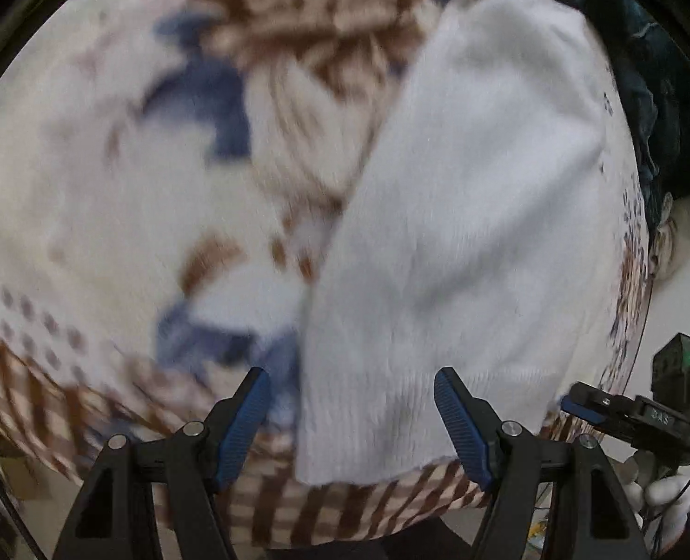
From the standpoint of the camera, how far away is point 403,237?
0.445 ft

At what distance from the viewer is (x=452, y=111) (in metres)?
0.133

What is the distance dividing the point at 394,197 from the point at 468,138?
6.3cm

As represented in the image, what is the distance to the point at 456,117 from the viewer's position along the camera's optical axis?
134mm

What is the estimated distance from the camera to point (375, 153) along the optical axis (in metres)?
0.127

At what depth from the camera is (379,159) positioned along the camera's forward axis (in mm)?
128

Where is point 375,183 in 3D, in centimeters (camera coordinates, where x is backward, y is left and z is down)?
(-12.9, -1.4, -4.6)

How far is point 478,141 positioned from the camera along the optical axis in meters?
0.140

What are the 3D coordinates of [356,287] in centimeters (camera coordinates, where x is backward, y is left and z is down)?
(-13.5, -0.6, 0.4)

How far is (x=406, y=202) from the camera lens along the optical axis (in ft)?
0.439

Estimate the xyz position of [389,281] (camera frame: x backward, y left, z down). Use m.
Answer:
(-0.138, -0.022, 0.001)

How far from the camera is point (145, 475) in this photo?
0.185 feet

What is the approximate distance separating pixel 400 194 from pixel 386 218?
0.014m

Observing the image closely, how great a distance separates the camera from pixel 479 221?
0.145 m
